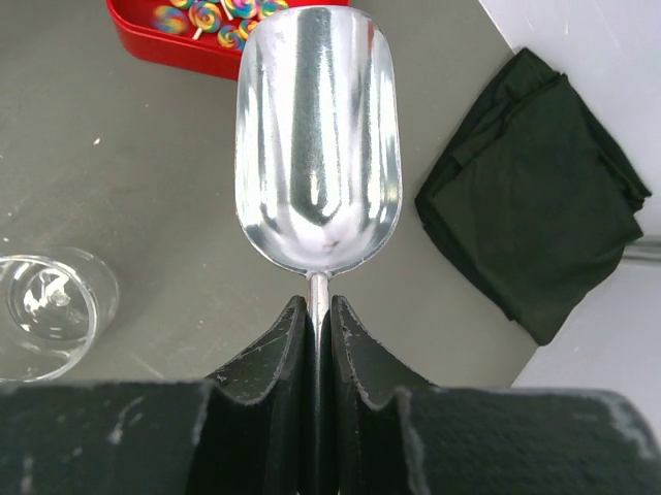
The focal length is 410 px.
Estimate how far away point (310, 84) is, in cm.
13.1
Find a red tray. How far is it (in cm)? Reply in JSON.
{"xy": [202, 56], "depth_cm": 32.5}
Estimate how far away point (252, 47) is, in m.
0.14
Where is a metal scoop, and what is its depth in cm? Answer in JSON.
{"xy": [320, 170], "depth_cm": 12.6}
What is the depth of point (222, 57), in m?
0.32
